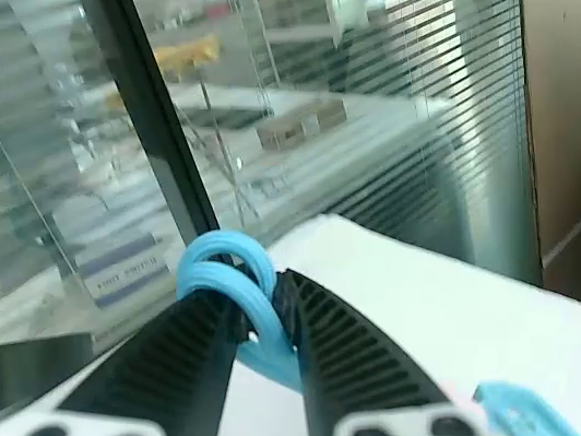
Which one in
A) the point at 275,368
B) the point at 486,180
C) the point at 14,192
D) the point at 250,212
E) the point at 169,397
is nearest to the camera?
the point at 169,397

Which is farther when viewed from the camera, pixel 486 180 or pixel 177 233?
pixel 486 180

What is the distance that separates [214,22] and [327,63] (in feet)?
0.67

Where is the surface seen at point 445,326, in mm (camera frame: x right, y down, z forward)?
(160, 112, 513)

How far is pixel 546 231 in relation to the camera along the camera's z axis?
1.27 m

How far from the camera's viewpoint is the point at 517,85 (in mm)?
1045

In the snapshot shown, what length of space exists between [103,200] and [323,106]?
14.47 inches

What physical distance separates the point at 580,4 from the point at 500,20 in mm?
262

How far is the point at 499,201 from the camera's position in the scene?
44.67 inches

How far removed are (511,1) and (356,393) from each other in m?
1.07

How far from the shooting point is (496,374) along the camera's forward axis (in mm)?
450

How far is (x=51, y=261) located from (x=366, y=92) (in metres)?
0.55

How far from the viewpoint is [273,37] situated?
69.7 cm

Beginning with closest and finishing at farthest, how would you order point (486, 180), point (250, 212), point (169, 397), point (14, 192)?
point (169, 397) → point (14, 192) → point (250, 212) → point (486, 180)

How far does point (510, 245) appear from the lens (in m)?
1.22

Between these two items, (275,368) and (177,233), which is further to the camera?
(177,233)

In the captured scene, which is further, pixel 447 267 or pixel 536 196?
pixel 536 196

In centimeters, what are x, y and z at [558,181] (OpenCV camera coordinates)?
(66.9, -9.0, 123.1)

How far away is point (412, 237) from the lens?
3.330ft

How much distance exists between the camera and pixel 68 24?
1.789 ft

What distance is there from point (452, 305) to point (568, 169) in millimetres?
908

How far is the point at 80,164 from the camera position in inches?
23.77

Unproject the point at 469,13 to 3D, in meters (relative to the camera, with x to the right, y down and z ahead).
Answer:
(0.330, -0.378, 0.905)
